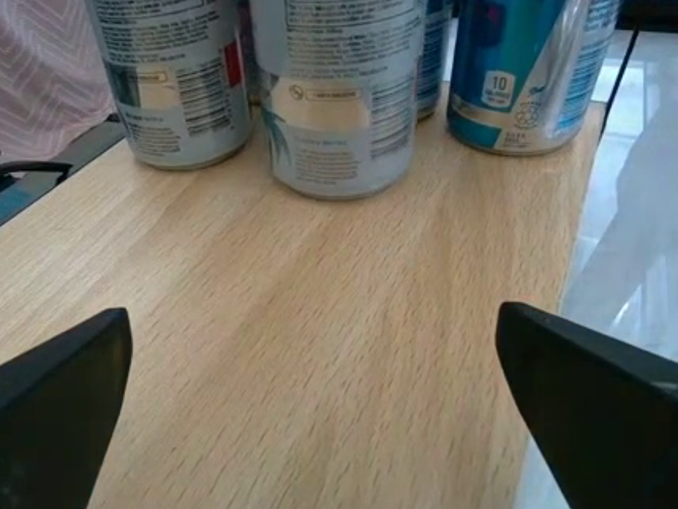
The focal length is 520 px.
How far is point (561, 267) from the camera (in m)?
0.155
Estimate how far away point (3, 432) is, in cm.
6.4
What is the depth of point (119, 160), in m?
0.228
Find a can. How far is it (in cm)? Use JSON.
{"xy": [161, 7], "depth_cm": 16.7}
